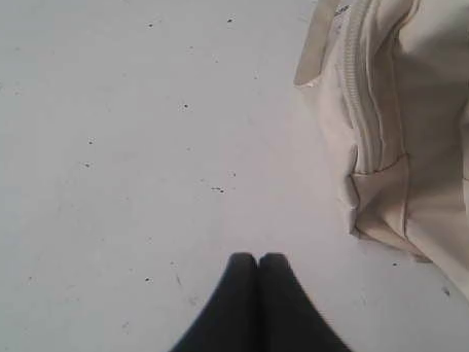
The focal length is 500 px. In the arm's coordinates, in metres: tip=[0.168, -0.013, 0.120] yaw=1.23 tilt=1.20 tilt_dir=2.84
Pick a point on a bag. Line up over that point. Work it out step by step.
Bag: at (447, 106)
Spot straight below the gripper: below the image
Gap right in the image ≈ 0.078 m
Gap up in the image ≈ 0.105 m
Image right, in the arm's axes = (cos(yaw), sin(yaw)) = (cos(1.23), sin(1.23)) = (0.334, 0.942)
Image up, in the arm's axes = (-sin(yaw), cos(yaw)) = (-0.942, 0.334)
Move = gap right · image right + gap up · image up = 0.078 · (0.334, 0.942) + 0.105 · (-0.942, 0.334) = (-0.073, 0.109) m
Target = tip + move = (0.168, -0.013) + (-0.073, 0.109) = (0.095, 0.096) m
Distance to move = √((-0.073)² + 0.109²) = 0.131 m
Lined up to begin with (within 0.02 m)? 0.131 ≥ 0.02, so no
